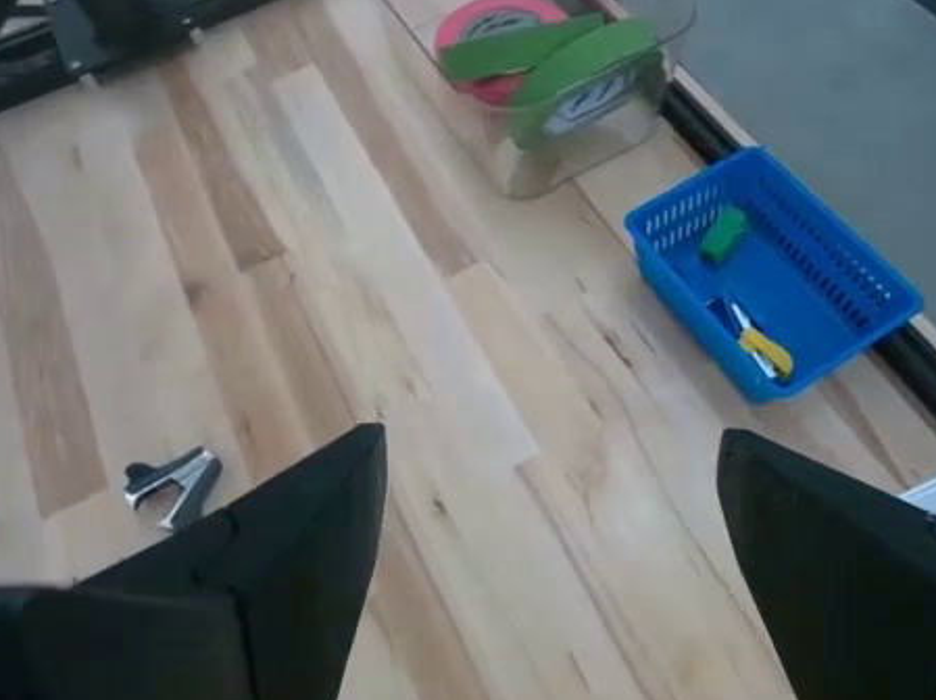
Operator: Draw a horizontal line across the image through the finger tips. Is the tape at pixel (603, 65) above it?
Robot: yes
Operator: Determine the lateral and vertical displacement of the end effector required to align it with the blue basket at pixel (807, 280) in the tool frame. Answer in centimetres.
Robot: right 20.7, down 7.0
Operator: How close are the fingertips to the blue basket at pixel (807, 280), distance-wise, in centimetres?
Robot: 41.6
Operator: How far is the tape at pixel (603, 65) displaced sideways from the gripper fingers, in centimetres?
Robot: right 6.0
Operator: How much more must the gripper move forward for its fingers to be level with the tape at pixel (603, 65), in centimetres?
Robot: 37.0
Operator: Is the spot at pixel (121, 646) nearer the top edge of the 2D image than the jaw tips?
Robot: no
